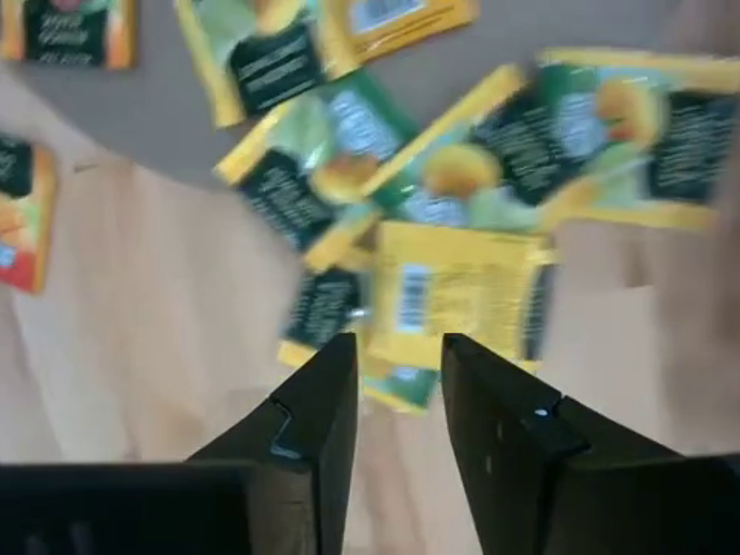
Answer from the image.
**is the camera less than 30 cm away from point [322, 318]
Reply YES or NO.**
YES

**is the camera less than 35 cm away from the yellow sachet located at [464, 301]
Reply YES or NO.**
YES

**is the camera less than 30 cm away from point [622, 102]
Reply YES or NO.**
YES

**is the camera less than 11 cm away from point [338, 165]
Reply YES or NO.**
NO

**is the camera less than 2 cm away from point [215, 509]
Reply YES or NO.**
NO

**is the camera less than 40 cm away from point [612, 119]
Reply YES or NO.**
YES

